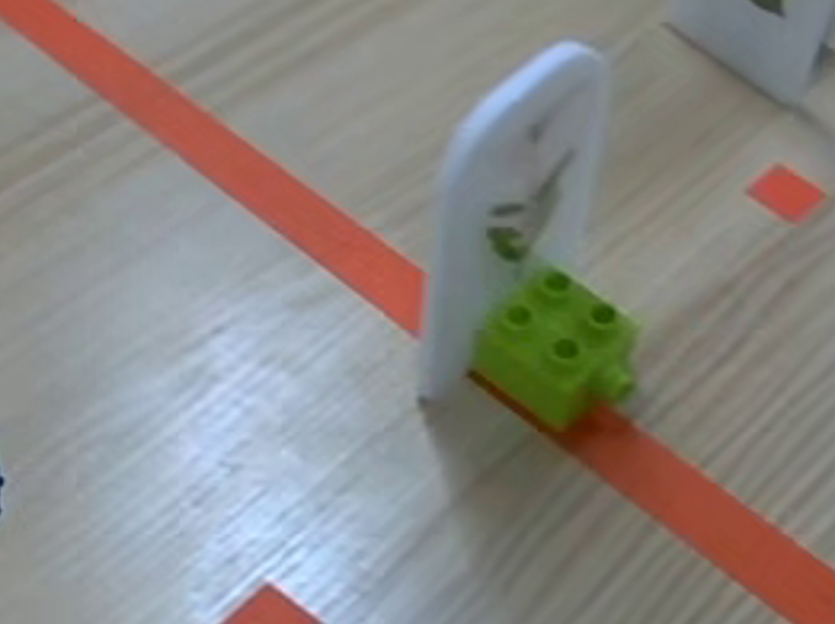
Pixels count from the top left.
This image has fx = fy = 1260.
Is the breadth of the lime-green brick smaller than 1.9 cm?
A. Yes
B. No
B

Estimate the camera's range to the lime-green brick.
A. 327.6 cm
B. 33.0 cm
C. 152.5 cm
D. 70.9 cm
B

